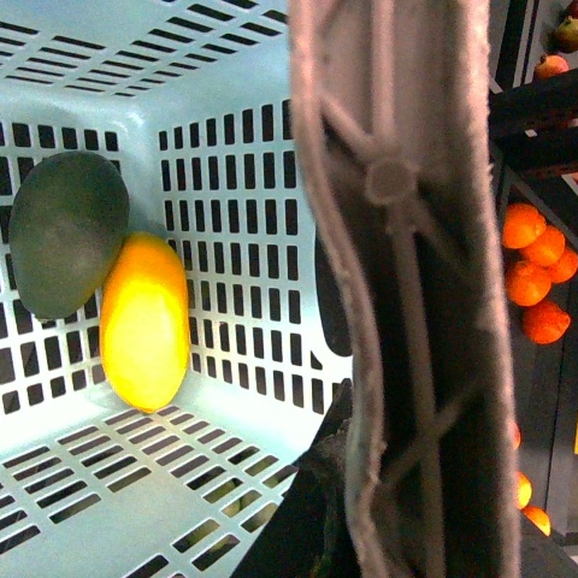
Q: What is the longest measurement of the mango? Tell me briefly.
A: 11.6 cm end to end.
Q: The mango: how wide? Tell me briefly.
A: 5.2 cm or so.
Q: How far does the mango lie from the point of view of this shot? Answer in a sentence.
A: The camera is 29.0 cm from the mango.
